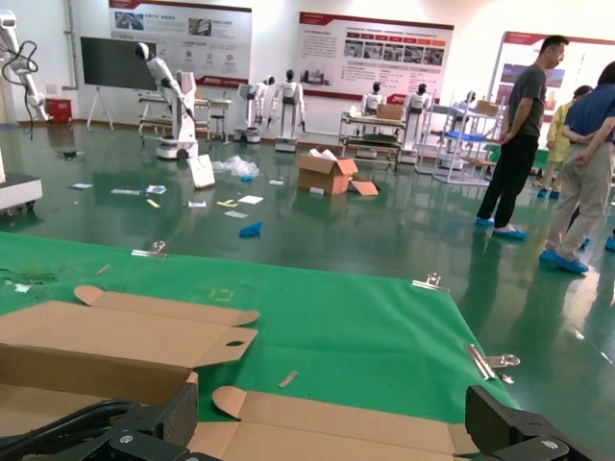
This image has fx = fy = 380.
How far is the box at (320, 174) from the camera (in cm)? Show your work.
Real size ≈ 60.3 cm
Endpoints: (299, 172), (349, 177)
Size in pixels = √((349 - 299)² + (177 - 172)²) = 50 px
Distance from the camera = focal length · real size / size in pixels = 380 · 60.3 / 50 = 458.3 cm
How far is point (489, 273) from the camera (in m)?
2.724
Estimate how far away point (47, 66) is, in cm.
574.3
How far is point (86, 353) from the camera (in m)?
0.418
